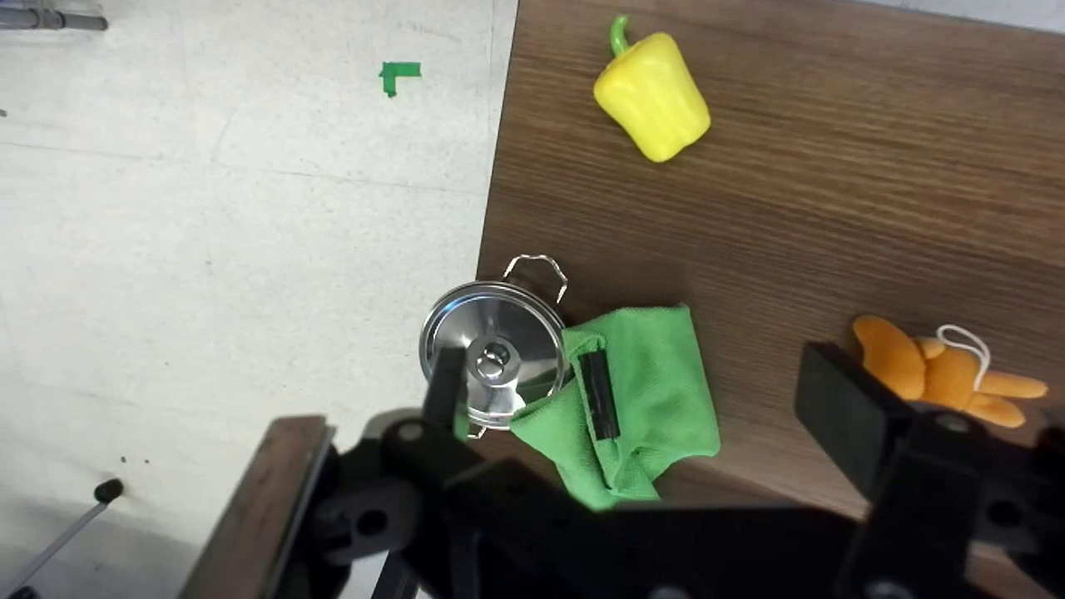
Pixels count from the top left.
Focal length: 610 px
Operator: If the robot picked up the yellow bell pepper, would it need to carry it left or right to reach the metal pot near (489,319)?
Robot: left
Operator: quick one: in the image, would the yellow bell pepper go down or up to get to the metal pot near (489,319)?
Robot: down
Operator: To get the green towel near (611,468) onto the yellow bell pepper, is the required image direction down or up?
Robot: up
